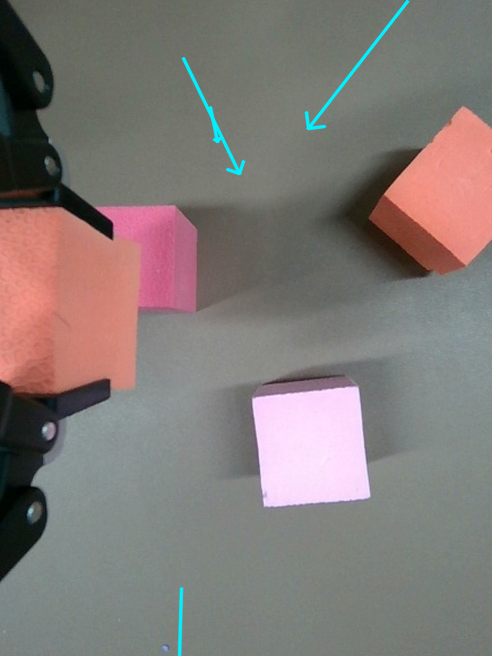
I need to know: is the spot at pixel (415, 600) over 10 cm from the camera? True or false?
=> True
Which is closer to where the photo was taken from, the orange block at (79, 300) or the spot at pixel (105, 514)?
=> The orange block at (79, 300)
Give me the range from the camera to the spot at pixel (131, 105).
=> 31.6 cm
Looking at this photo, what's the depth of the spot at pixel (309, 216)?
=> 30.1 cm
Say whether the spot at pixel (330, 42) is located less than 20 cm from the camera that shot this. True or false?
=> False
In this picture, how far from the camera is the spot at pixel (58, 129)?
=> 32.3 cm
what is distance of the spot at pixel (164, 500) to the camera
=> 31.4 cm
